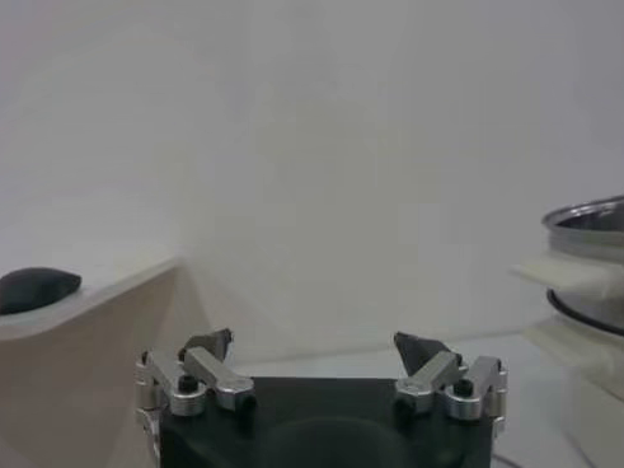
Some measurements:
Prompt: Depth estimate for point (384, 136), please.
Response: It's about 65.6 cm away.

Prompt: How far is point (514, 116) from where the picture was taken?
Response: Roughly 63.6 cm from the viewpoint.

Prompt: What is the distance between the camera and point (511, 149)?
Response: It's about 64.3 cm away.

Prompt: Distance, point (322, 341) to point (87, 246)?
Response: About 45.0 cm, straight-line.

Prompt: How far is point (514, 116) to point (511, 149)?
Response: approx 4.9 cm

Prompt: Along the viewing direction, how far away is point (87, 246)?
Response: Roughly 73.2 cm from the viewpoint.

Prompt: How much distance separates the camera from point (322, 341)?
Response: The camera is 71.7 cm from point (322, 341).

